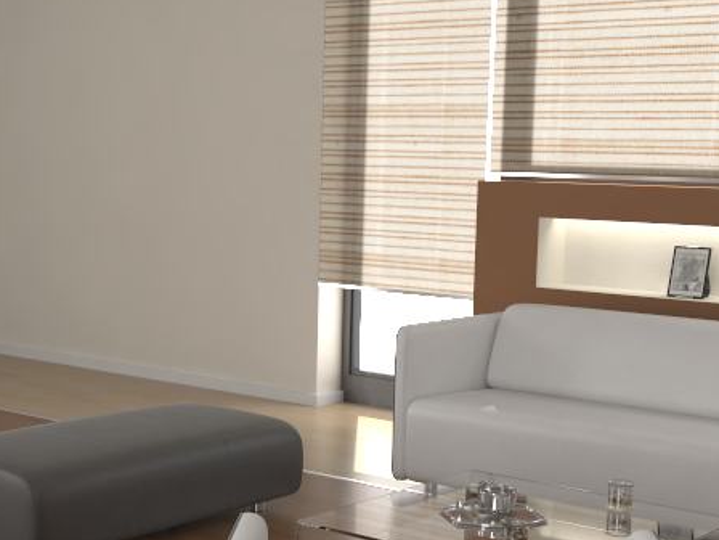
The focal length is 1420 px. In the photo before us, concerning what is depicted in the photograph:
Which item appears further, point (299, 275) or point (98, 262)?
point (98, 262)

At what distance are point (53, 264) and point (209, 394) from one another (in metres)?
1.58

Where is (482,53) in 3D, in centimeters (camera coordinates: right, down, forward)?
(56, -100, 670)

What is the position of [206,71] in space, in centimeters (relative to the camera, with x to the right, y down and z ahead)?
(-84, -108, 777)

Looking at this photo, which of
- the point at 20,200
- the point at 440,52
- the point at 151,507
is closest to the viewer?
the point at 151,507

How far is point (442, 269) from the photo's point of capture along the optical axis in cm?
689

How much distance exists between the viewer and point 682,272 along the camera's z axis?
618 centimetres

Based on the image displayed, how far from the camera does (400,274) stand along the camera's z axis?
7.04 metres

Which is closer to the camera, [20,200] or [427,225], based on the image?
[427,225]

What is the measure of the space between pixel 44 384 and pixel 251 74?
2058 millimetres

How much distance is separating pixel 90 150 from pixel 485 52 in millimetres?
2751

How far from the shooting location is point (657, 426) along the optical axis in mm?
5074

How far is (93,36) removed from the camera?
27.2ft

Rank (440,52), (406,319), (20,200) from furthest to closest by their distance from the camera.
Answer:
(20,200), (406,319), (440,52)

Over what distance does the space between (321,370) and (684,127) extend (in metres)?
2.33

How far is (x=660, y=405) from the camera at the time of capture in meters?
5.46

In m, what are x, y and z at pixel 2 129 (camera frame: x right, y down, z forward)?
(-2.23, -0.88, 8.84)

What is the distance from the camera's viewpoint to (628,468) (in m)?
4.93

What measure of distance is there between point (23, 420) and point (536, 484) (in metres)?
3.18

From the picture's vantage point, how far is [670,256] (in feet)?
20.9

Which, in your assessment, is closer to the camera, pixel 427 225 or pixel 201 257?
pixel 427 225

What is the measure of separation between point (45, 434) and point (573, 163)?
282cm

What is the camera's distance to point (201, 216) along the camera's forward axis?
309 inches
